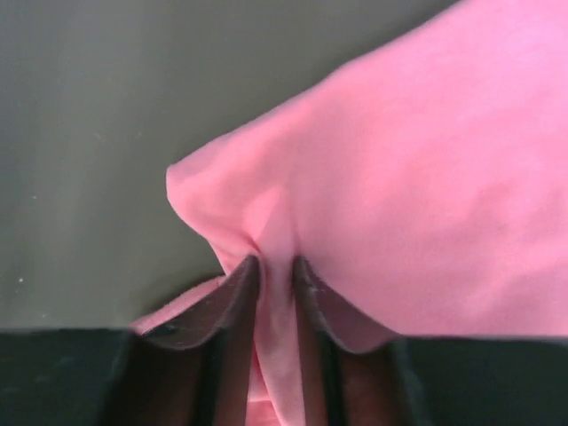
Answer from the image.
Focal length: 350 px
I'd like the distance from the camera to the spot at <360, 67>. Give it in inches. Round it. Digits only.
5
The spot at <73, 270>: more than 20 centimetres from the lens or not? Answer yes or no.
No.
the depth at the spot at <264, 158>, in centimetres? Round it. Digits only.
13
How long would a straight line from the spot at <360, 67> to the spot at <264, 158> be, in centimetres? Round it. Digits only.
5
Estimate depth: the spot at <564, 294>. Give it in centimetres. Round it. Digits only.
14
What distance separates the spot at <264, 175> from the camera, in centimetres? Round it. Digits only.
14
